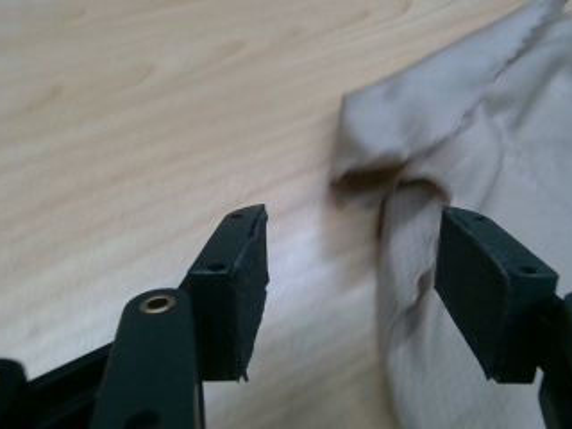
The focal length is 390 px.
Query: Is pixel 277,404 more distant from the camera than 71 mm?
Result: yes
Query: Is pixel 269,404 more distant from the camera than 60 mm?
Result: yes
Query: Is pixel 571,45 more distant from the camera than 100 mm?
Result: yes
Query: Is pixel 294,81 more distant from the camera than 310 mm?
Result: no
